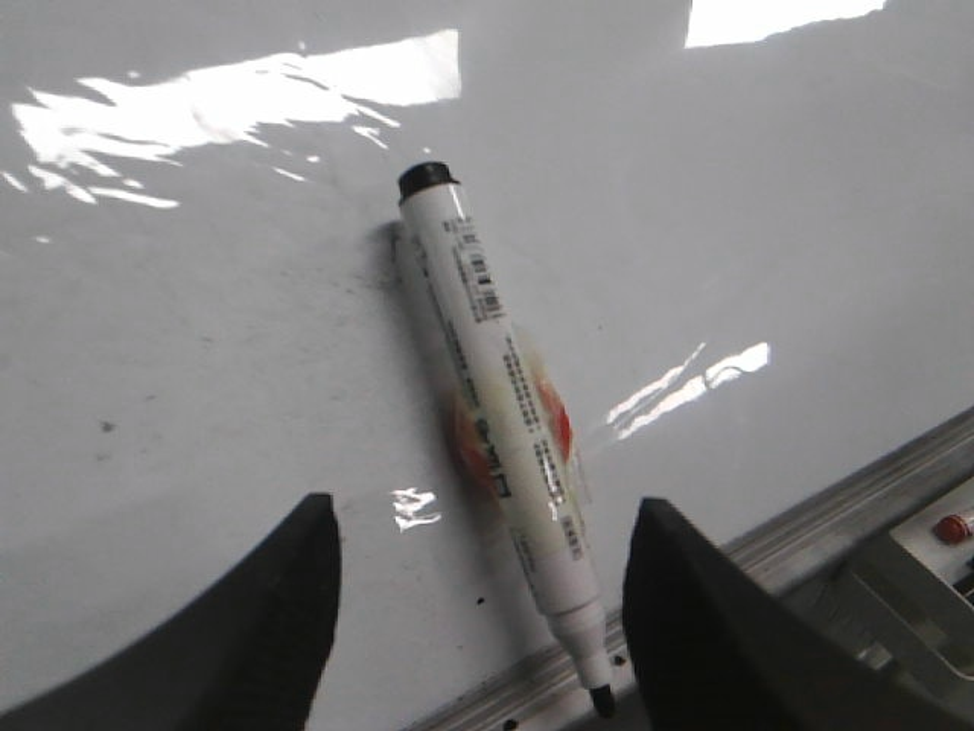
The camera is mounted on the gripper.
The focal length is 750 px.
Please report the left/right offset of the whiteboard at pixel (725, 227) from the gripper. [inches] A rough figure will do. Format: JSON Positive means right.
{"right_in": 3}
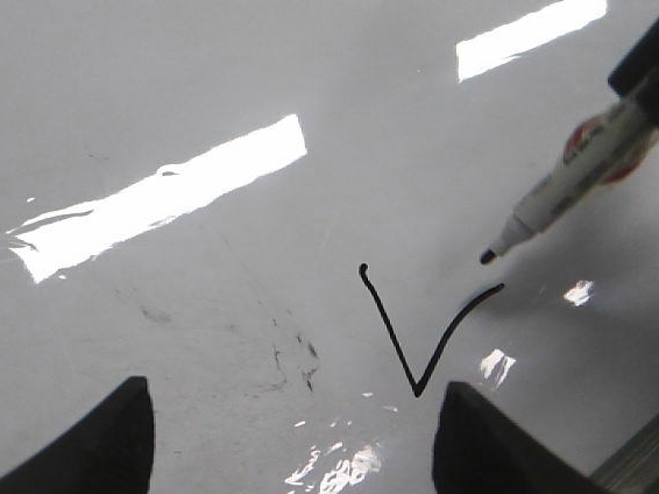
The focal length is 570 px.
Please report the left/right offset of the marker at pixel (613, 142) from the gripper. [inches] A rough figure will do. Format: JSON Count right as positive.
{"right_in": 4}
